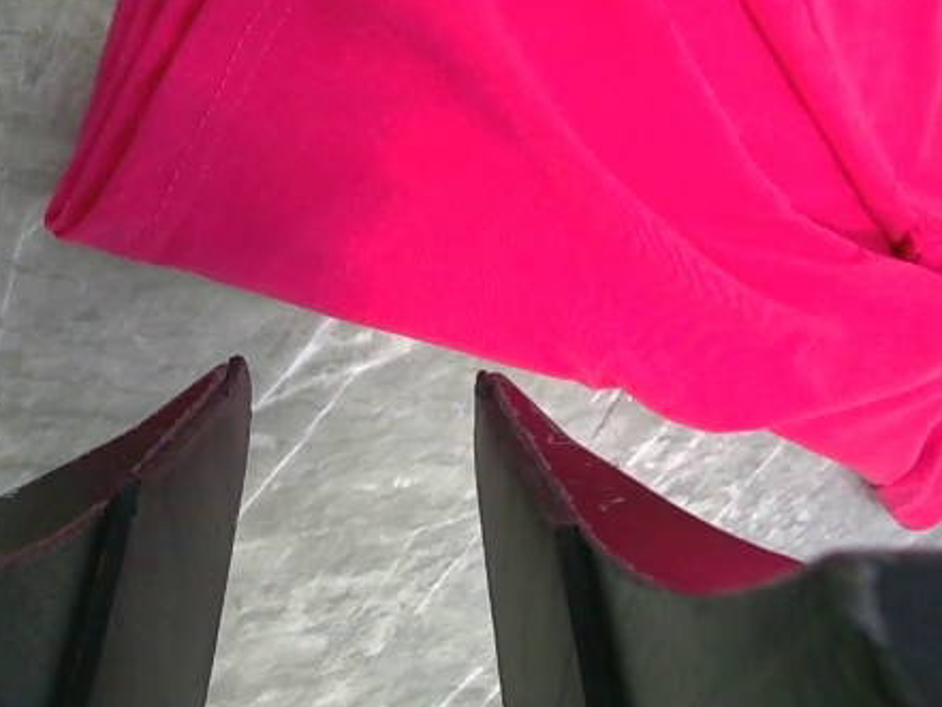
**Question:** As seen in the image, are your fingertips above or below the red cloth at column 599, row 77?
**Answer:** below

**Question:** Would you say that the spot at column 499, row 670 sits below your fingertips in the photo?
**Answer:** yep

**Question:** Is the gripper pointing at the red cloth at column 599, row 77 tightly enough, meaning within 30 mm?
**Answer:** nope

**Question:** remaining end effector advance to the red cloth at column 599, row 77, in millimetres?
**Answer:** 112

